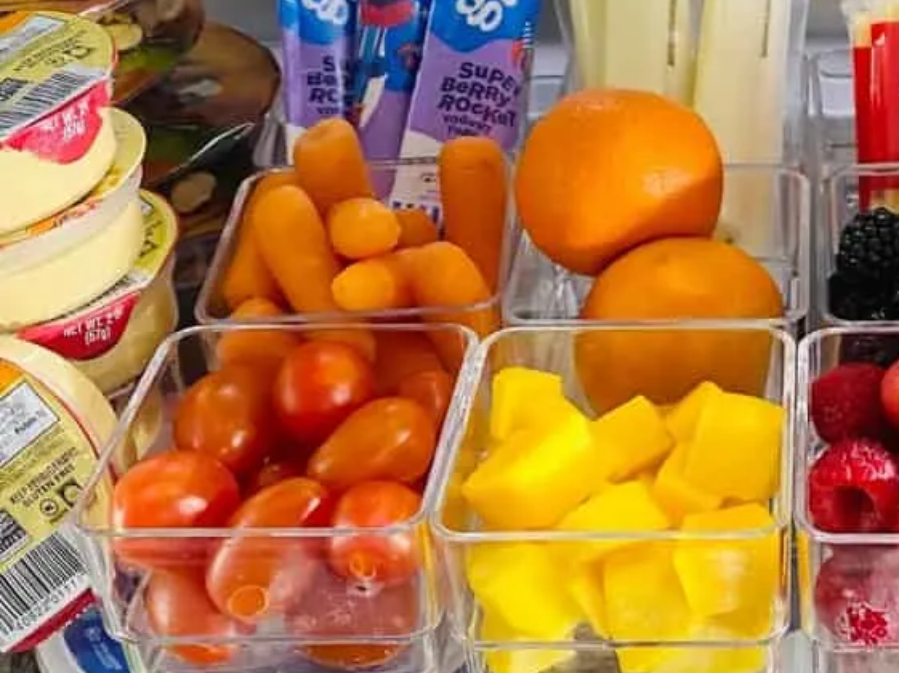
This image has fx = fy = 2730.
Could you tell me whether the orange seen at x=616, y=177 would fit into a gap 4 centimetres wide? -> no
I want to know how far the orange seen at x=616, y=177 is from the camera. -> approximately 73.8 centimetres
